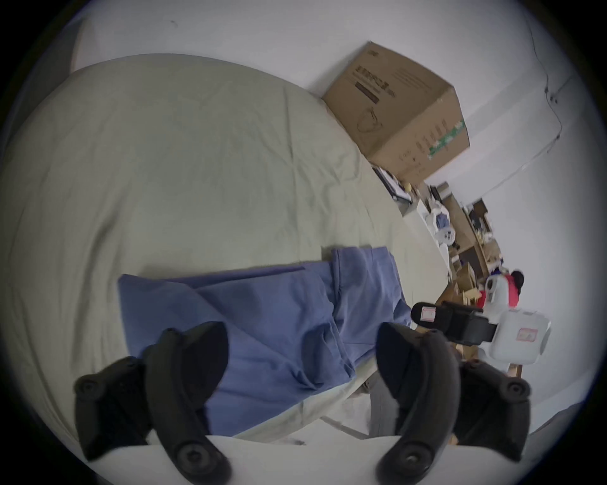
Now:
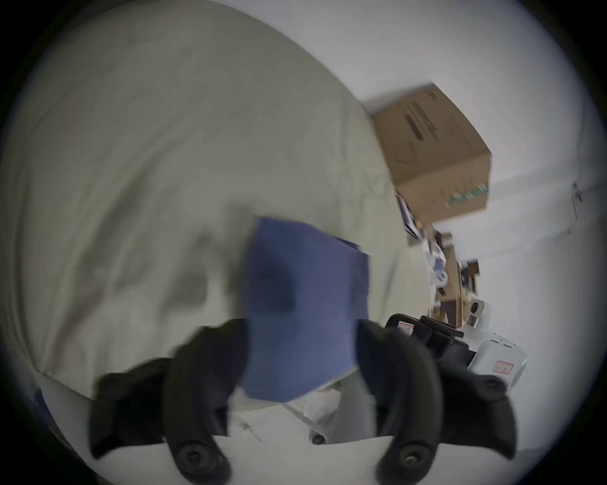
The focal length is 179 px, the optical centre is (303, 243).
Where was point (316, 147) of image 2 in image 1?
[251, 158]
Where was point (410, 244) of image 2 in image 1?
[404, 214]
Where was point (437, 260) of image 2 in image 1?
[439, 216]
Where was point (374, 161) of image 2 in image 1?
[335, 142]
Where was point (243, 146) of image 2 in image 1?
[164, 198]
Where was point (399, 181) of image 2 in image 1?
[371, 152]
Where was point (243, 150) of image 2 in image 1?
[165, 203]
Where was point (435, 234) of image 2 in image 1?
[430, 189]
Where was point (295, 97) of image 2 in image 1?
[218, 116]
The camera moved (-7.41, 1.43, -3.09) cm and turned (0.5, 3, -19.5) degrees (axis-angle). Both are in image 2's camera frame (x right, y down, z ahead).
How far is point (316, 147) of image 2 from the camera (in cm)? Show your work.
Match in image 1: (251, 158)
Lens distortion: too large to triangulate
Depth by eye: about 30.7 cm
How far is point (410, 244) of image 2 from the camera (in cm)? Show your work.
Match in image 1: (404, 214)
Lens distortion: too large to triangulate
Depth by eye: about 68.0 cm
